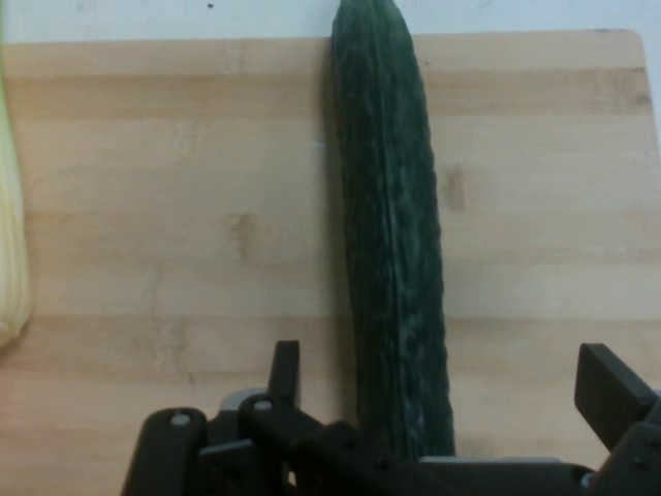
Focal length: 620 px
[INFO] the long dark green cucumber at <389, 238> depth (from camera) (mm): 229
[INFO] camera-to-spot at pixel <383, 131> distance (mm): 238
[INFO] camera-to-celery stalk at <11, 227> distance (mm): 277
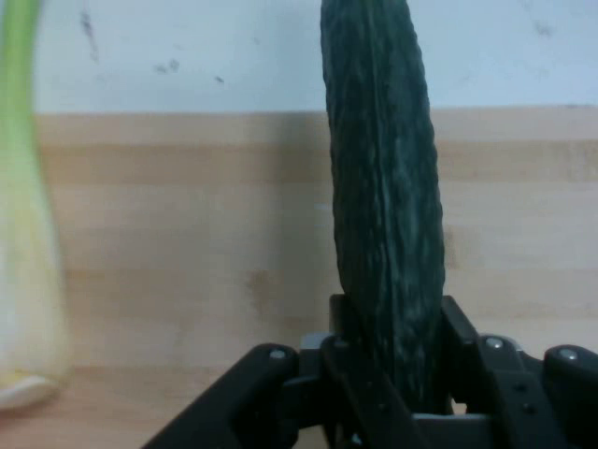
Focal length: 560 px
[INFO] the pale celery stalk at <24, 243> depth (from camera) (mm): 282
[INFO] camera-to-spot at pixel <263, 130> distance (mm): 309
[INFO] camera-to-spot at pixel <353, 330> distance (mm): 145
